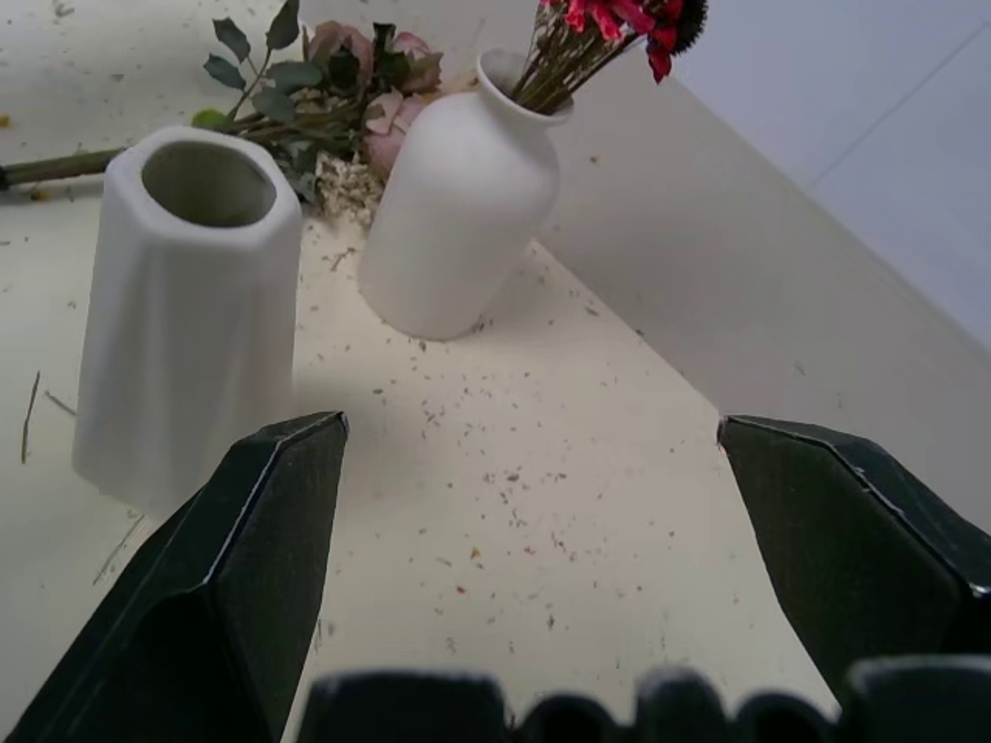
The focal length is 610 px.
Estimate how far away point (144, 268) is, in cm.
14.3
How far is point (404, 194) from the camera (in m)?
0.281
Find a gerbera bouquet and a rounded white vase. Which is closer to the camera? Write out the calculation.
Gerbera bouquet: pixel (579, 34), depth: about 22.6 cm
Rounded white vase: pixel (473, 186), depth: about 26.1 cm
Depths: 22.6 < 26.1
Closer: gerbera bouquet
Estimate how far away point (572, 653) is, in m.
0.278
